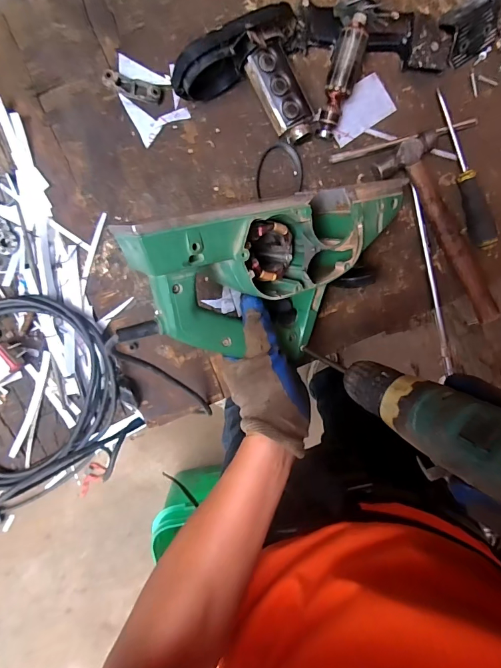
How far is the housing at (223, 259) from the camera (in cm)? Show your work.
Edges: (110, 233), (405, 182)
Actual size: about 29.2 cm
Size in the image = sqrt((405 - 110)^2 + (233 - 182)^2) = 299 px
Focal length: about 380 px
Depth = focal length * actual size / size in the image = 380 * 29.2 / 299 = 37.1 cm
